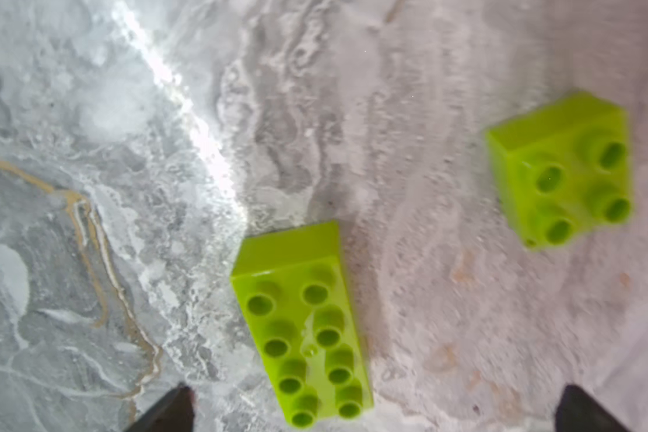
### Sanity check: how long is the longer lime brick at <288, 274> really in inches?
2.6

